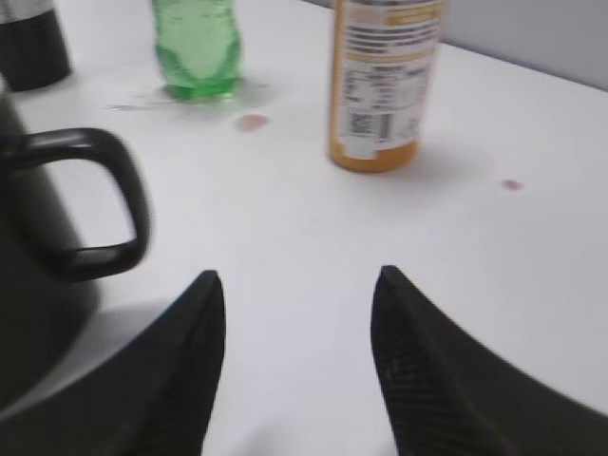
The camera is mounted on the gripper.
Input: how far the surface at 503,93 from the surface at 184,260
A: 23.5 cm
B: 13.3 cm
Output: A
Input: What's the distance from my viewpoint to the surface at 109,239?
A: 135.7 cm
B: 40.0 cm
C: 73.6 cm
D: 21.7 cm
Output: D
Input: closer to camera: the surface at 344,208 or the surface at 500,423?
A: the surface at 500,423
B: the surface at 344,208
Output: A
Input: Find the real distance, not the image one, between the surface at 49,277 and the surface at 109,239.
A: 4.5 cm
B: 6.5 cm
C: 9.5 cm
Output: B
